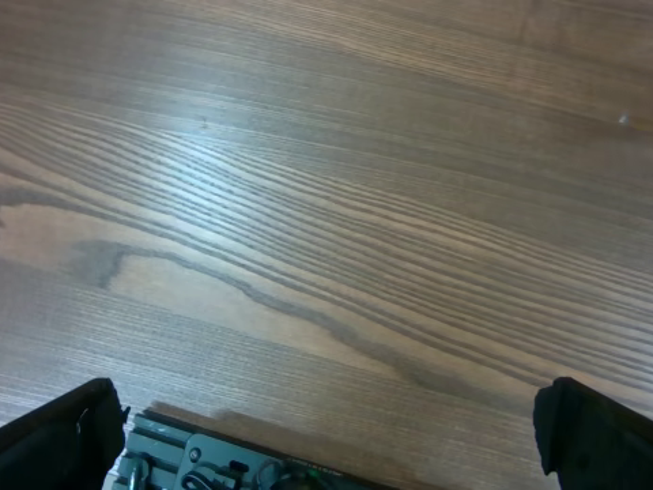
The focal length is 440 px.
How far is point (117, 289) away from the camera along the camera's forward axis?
15.06 inches

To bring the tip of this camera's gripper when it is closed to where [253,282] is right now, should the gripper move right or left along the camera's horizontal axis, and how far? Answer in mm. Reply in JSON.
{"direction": "left", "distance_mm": 63}

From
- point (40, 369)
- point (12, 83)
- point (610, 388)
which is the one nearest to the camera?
point (610, 388)

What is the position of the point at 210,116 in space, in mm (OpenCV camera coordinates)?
(-105, -116, 402)

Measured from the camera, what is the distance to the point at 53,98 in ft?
1.36

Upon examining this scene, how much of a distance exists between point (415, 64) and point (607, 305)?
26.7cm

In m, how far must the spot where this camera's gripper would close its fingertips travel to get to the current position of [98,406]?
0.05

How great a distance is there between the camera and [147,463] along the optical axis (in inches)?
13.52

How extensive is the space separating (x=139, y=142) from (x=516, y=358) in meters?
0.38

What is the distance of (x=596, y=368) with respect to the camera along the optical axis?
35.3cm

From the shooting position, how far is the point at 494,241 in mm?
372

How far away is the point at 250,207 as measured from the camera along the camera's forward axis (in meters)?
0.39

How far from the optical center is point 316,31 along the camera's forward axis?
409mm

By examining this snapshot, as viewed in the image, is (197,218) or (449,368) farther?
(197,218)

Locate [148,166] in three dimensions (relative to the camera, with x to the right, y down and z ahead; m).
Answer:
(-0.158, -0.070, 0.398)

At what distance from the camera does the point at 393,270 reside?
1.221ft

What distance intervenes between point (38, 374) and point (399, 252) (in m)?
0.32

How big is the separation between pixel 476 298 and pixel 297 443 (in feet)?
0.62

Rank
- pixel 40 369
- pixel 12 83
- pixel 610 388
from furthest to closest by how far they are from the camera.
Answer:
pixel 12 83 > pixel 40 369 > pixel 610 388

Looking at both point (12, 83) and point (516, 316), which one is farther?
point (12, 83)

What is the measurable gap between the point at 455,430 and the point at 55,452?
33.2 centimetres

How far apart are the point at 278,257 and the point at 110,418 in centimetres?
28.6

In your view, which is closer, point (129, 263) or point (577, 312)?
point (577, 312)

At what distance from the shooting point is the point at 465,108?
15.42 inches

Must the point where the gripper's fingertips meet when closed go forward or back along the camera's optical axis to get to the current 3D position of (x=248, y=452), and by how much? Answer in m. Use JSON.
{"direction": "forward", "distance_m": 0.246}

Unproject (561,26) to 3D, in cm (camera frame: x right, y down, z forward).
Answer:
(21.7, -20.2, 39.9)

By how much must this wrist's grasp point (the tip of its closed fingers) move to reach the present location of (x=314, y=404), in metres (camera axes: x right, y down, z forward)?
(-0.011, 0.096, 0.264)
